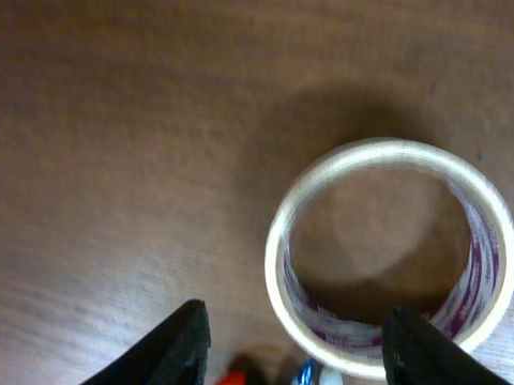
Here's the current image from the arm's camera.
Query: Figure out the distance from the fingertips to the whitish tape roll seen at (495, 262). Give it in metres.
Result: 0.074
